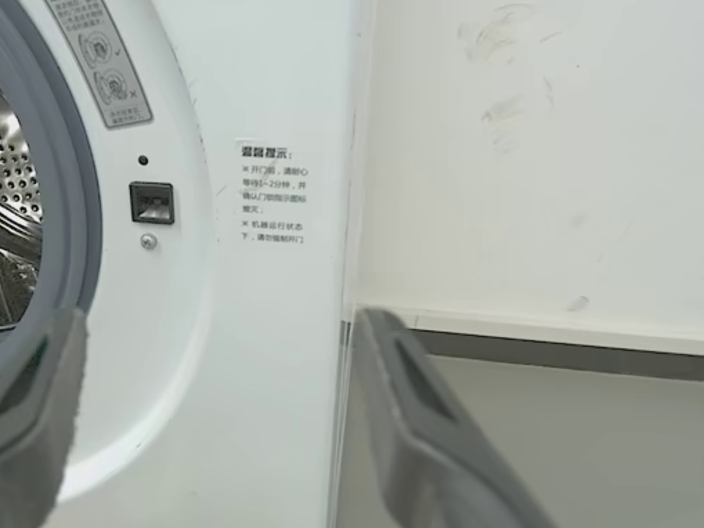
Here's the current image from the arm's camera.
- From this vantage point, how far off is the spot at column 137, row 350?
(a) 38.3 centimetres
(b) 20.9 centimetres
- a
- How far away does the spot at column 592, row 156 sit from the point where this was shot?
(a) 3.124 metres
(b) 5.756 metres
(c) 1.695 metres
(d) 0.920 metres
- d
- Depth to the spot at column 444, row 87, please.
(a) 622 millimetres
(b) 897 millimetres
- b
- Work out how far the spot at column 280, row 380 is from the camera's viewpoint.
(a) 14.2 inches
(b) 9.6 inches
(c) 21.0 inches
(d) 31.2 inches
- a
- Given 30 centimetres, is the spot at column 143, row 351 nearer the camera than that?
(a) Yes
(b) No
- b
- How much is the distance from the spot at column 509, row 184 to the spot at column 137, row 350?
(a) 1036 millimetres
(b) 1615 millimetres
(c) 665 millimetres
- c
